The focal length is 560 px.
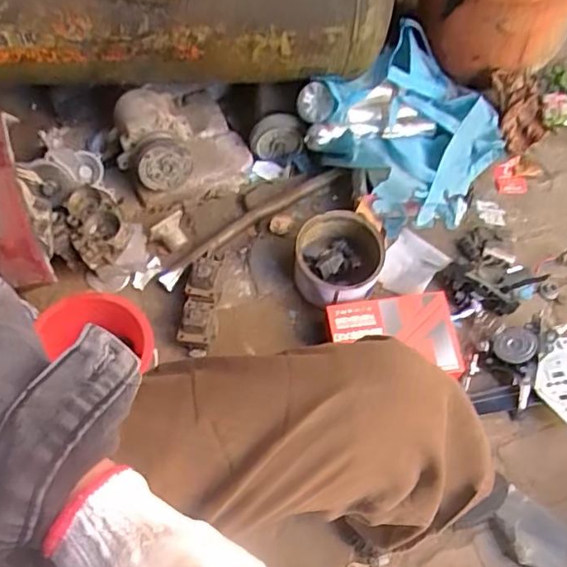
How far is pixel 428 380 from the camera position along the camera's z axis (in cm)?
45.5

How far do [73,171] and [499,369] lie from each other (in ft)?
2.640

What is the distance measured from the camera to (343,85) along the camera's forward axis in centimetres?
106.8

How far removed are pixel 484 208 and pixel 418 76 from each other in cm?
28.7

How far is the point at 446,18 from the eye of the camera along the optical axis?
4.069ft

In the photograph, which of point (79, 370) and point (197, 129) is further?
point (197, 129)

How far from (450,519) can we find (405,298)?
15.74 inches

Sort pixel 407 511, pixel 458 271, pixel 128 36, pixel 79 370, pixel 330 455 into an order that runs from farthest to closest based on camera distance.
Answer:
pixel 458 271
pixel 128 36
pixel 407 511
pixel 330 455
pixel 79 370

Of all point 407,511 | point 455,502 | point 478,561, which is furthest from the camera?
point 478,561

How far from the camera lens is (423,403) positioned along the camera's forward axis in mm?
444

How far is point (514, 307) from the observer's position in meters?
0.996

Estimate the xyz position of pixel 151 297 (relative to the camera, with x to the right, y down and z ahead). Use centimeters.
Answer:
(-23.1, 3.1, 100.7)

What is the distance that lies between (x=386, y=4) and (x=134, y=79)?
435 millimetres

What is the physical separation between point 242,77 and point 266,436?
0.800m

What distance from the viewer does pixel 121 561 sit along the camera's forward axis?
0.244m

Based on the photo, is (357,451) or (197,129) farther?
(197,129)

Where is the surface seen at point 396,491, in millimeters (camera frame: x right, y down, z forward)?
(100, 183, 465)

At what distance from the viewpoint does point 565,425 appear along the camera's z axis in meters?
0.889

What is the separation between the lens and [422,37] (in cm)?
121.1

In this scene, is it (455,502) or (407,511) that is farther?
(455,502)

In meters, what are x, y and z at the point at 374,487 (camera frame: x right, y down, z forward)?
(0.078, 0.175, 0.455)

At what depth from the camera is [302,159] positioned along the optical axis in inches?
45.26

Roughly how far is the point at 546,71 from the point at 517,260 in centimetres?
52.7
